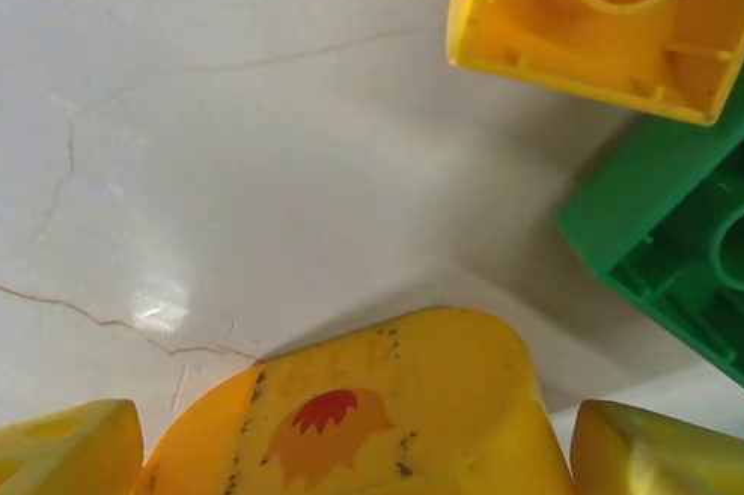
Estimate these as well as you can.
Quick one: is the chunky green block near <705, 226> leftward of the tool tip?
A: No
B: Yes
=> A: No
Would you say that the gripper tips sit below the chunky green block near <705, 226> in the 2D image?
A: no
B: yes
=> B: yes
